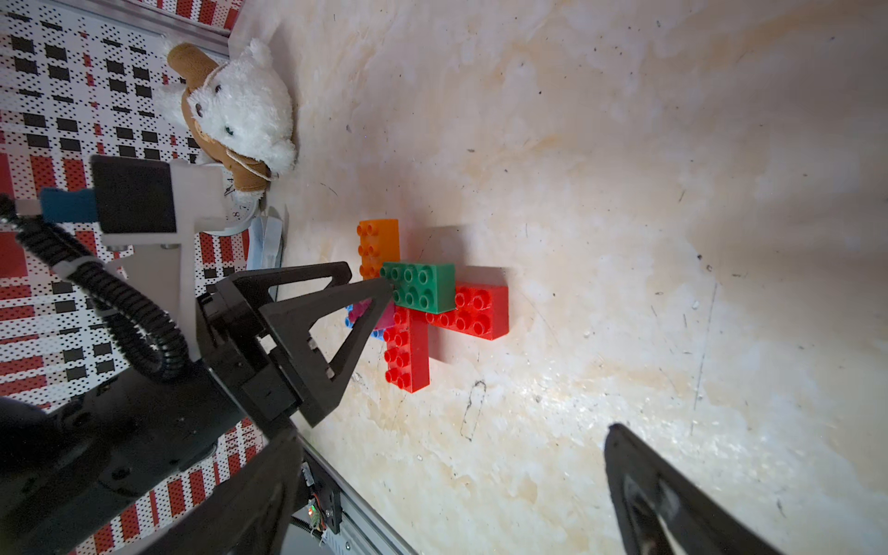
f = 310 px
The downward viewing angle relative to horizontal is 45°.
